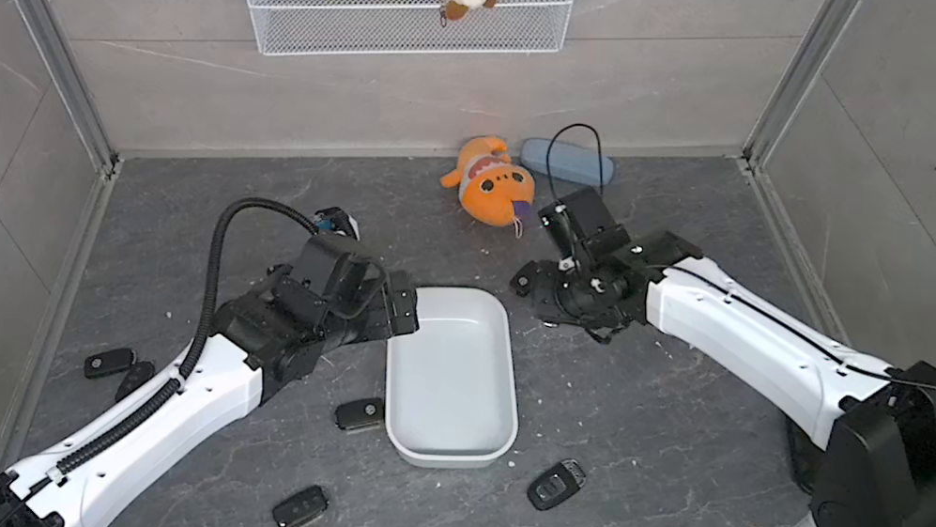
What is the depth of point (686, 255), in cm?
61.1
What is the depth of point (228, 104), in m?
1.174
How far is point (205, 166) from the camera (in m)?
1.225
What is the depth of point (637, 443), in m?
0.898
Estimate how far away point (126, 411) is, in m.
0.483
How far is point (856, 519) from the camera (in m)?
0.463
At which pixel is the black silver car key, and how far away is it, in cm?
(547, 489), 84.5 cm
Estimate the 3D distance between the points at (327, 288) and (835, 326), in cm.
88.4
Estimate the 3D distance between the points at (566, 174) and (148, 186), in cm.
72.9
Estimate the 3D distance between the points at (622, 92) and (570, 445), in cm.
60.7
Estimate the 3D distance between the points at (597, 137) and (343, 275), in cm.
33.6
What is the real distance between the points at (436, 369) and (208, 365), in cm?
48.1
